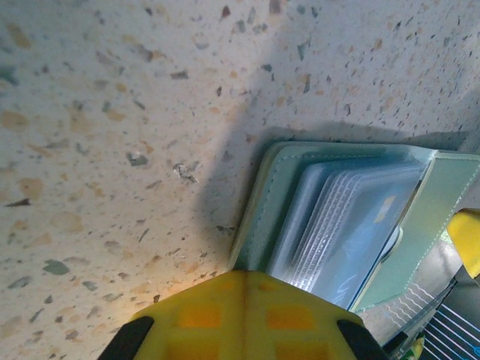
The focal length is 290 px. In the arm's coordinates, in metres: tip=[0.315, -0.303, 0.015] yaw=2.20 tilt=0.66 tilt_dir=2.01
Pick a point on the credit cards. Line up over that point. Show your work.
Credit cards: pixel (371, 226)
Where the gripper would land: (236, 278)
Gap right in the picture ~ 0.049 m
Gap up in the picture ~ 0.008 m
Picture right, in the arm's axes = (cos(yaw), sin(yaw)) = (cos(2.20), sin(2.20)) = (-0.589, 0.808)
Picture up, in the arm's axes = (-sin(yaw), cos(yaw)) = (-0.808, -0.589)
Move = gap right * picture right + gap up * picture up = 0.049 * (-0.589, 0.808) + 0.008 * (-0.808, -0.589) = (-0.035, 0.035) m
New position = tip + move = (0.315, -0.303) + (-0.035, 0.035) = (0.280, -0.268) m
Distance to move = sqrt((-0.035)**2 + 0.035**2) = 0.049 m
Lined up already (within 0.02 m)? 0.049 >= 0.02, so no
